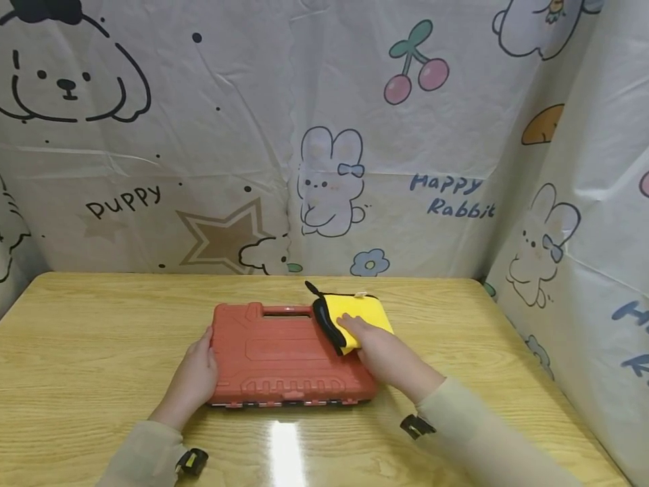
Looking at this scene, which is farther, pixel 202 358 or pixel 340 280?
pixel 340 280

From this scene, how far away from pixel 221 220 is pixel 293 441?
0.43 meters

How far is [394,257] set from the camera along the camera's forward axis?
2.628 ft

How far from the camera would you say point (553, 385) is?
2.108 feet

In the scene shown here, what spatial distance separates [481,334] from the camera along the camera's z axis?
0.72 metres

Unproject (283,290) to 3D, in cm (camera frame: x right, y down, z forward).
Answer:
(-9.0, 11.3, 71.7)

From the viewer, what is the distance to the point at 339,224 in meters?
0.73

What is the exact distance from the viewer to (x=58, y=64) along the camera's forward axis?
451 mm

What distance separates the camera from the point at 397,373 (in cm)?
45.8

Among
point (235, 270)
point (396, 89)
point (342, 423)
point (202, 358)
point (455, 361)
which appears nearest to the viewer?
point (202, 358)

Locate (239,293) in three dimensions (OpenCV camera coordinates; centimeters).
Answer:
(-18.0, 11.8, 69.4)

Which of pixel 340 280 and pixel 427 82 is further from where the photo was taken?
pixel 340 280

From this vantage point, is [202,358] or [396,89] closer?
[202,358]

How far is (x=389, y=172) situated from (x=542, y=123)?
298 millimetres

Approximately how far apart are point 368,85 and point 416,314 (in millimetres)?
511

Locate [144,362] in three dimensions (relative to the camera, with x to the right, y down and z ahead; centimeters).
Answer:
(-30.3, 22.3, 54.1)

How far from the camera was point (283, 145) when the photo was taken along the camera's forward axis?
0.57 metres

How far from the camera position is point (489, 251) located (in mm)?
833

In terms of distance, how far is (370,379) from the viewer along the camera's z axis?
0.53 m

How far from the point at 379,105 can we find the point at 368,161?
0.363 ft

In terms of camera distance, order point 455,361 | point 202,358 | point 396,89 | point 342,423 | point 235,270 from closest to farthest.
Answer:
point 202,358
point 342,423
point 396,89
point 455,361
point 235,270

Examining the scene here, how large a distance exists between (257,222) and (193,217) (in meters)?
0.12

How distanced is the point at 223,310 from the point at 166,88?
0.41 m
